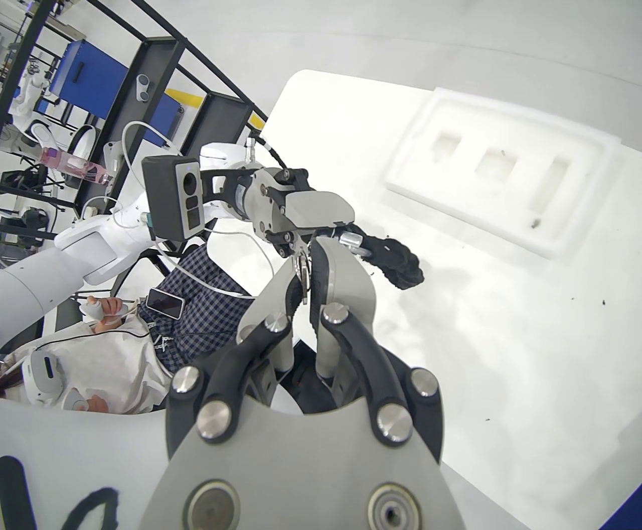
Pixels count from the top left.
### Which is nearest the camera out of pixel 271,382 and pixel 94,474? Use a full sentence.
In the comparison between pixel 271,382 and pixel 94,474, the closer to the camera is pixel 271,382.

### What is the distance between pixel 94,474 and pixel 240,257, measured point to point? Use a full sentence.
The straight-line distance between pixel 94,474 and pixel 240,257 is 50.4cm.

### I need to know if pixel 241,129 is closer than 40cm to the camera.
no

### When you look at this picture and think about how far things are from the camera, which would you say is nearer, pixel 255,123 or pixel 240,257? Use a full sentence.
Between pixel 255,123 and pixel 240,257, the one that comes first in depth is pixel 240,257.

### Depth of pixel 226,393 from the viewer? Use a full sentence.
The estimated depth of pixel 226,393 from the camera is 6.1cm.

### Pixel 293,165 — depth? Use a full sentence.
In camera coordinates, pixel 293,165 has a depth of 61.2cm.

